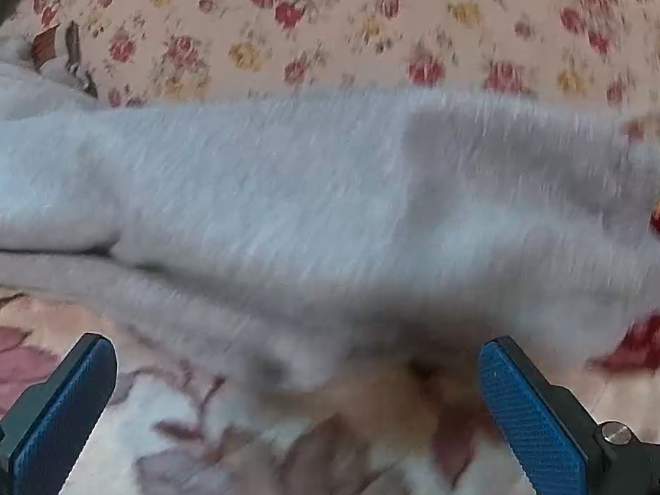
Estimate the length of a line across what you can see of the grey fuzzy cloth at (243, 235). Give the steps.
Physical size: about 16.1 cm
Edges: (227, 373), (260, 99)
Size in the image = sqrt((260 - 227)^2 + (373 - 99)^2) = 276 px
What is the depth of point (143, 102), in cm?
35.6
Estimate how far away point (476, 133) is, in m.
0.22
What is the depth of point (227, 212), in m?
0.21
